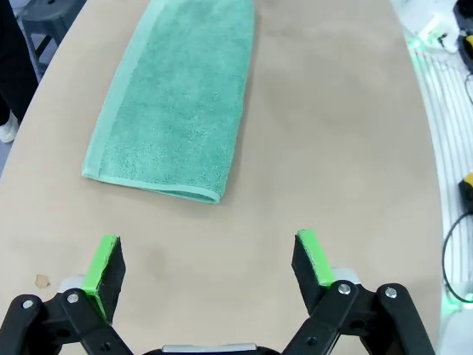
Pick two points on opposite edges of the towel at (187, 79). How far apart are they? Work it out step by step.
Real size ~ 18.0 cm
Opposite edges: (119, 65), (245, 91)
Apparent size = sqrt((245 - 119)**2 + (91 - 65)**2) = 129 px
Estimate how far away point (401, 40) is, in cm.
48.1
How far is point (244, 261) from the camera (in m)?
0.319
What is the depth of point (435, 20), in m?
0.604
